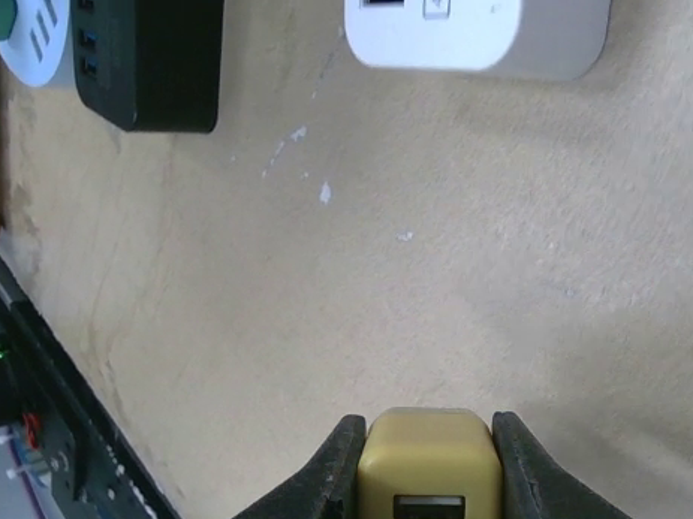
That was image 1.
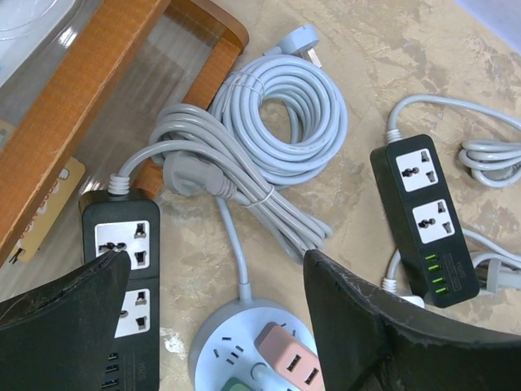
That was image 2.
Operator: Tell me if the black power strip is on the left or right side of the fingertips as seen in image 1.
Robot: Left
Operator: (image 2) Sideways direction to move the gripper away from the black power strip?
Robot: Left
